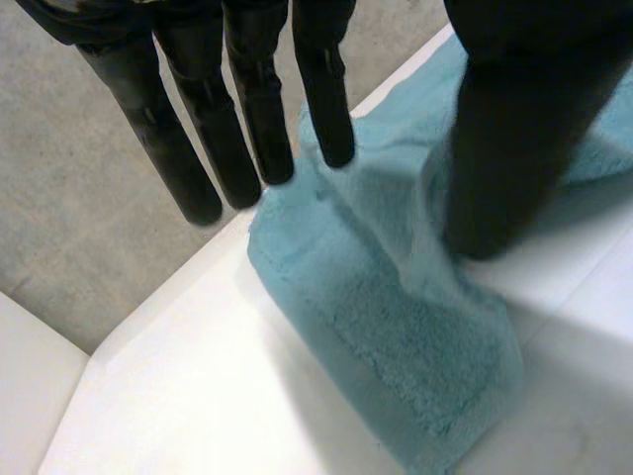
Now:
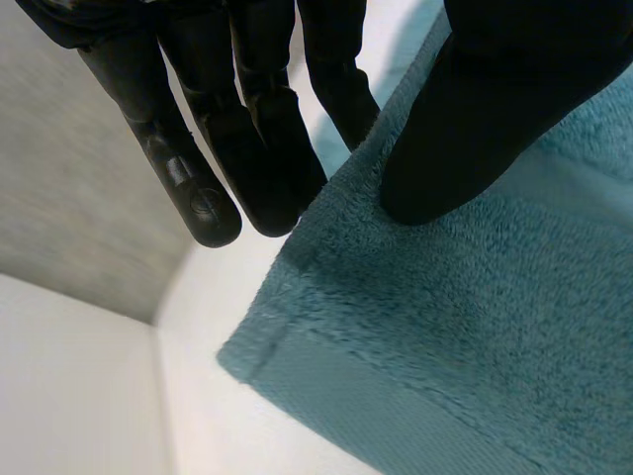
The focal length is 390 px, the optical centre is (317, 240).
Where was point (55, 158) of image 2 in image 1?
[54, 163]
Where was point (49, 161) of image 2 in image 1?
[47, 164]
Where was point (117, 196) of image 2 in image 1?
[101, 214]
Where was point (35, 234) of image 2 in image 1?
[5, 229]
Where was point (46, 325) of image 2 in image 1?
out of view
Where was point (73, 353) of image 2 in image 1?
out of view
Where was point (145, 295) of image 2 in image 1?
[96, 323]
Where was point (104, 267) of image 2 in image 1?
[63, 282]
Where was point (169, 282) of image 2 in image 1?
[120, 315]
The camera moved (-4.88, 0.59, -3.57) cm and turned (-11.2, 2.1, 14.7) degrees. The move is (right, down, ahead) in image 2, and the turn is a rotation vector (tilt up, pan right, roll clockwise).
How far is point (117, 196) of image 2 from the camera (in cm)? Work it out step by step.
Match in image 1: (101, 214)
Lens distortion: small
Without the rotation = (101, 214) rotated by (11.2, -2.1, -14.7) degrees = (68, 196)
Disparity in x = 68 − 117 = -49 px
Pixels from centre = 68 − 317 = -249 px
Depth = (focal length × move right − pixels from centre × move ahead) ÷ disparity = (390 × (-4.88) − (-249) × (-3.57)) ÷ (-49) = (-1903.2 − 888.93) ÷ (-49) = -2792.13 ÷ (-49) = 57.0 cm
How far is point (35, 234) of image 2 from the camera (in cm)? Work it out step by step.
Match in image 1: (5, 229)
Lens distortion: small
Without the rotation = (5, 229) rotated by (11.2, -2.1, -14.7) degrees = (-23, 236)
Disparity in x = -23 − 35 = -58 px
Pixels from centre = -23 − 317 = -340 px
Depth = (focal length × move right − pixels from centre × move ahead) ÷ disparity = (390 × (-4.88) − (-340) × (-3.57)) ÷ (-58) = (-1903.2 − 1213.8) ÷ (-58) = -3117 ÷ (-58) = 53.7 cm
